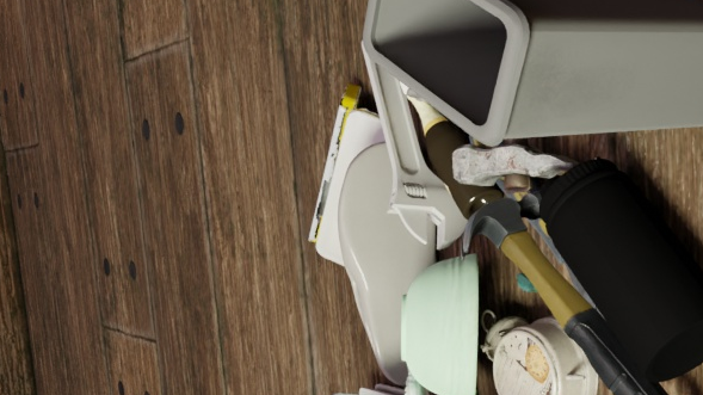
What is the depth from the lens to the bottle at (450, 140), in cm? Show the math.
Edges: (407, 91), (478, 209)
Physical size across the view ~ 14.2 cm
Apparent size = sqrt((478 - 407)**2 + (209 - 91)**2) = 138 px
Focal length ~ 1100 px
Distance = focal length * physical size / apparent size = 1100 * 14.2 / 138 = 113.2 cm
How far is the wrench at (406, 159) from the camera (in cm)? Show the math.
Edges: (364, 42), (451, 243)
Physical size across the view ~ 23.5 cm
Apparent size = sqrt((451 - 364)**2 + (243 - 42)**2) = 219 px
Distance = focal length * physical size / apparent size = 1100 * 23.5 / 219 = 118.0 cm
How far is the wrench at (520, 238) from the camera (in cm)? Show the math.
Edges: (530, 150), (562, 325)
Physical size across the view ~ 16.7 cm
Apparent size = sqrt((562 - 530)**2 + (325 - 150)**2) = 178 px
Distance = focal length * physical size / apparent size = 1100 * 16.7 / 178 = 103.2 cm
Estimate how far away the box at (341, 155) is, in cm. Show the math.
Edges: (361, 86), (321, 257)
Physical size across the view ~ 20.9 cm
Apparent size = sqrt((361 - 321)**2 + (257 - 86)**2) = 176 px
Distance = focal length * physical size / apparent size = 1100 * 20.9 / 176 = 130.6 cm
